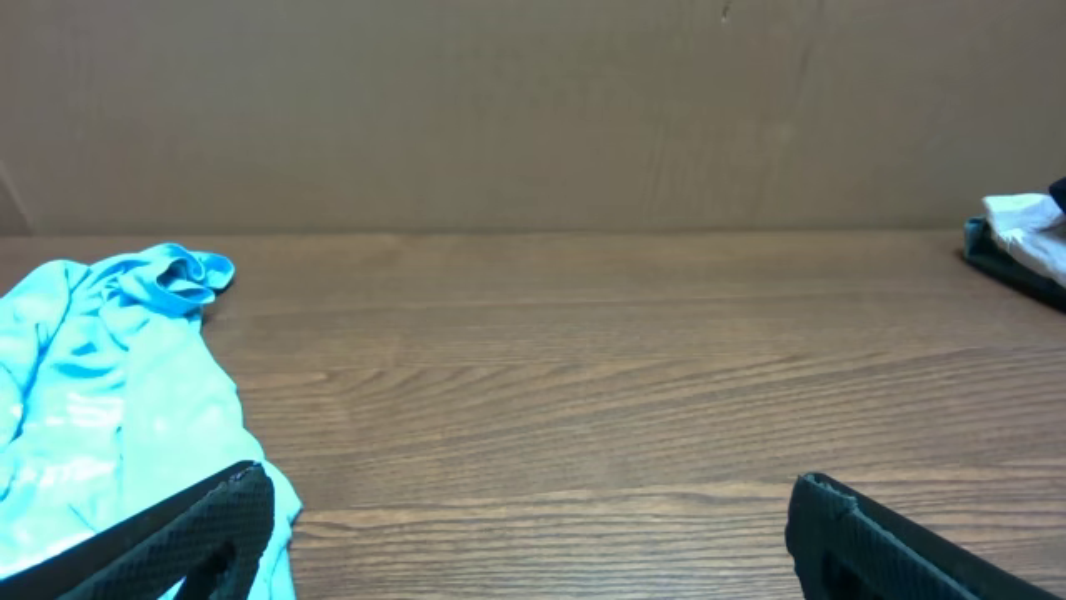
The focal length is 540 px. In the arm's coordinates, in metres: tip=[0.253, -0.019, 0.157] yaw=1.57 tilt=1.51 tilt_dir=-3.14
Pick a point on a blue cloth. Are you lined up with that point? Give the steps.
Blue cloth: pixel (120, 405)
Spot straight below the gripper: below the picture
Error right in the picture ~ -0.251 m
Error up in the picture ~ 0.192 m
Picture right, in the arm's axes = (cos(yaw), sin(yaw)) = (cos(1.57), sin(1.57)) = (0.001, 1.000)
Picture up, in the arm's axes = (-sin(yaw), cos(yaw)) = (-1.000, 0.001)
Move = error right * picture right + error up * picture up = -0.251 * (0.001, 1.000) + 0.192 * (-1.000, 0.001) = (-0.192, -0.251) m
Goal = tip + move = (0.253, -0.019) + (-0.192, -0.251) = (0.061, -0.270) m
Length of the move = sqrt((-0.192)**2 + (-0.251)**2) = 0.316 m
Lined up (within 0.02 m)? 0.316 >= 0.02, so no
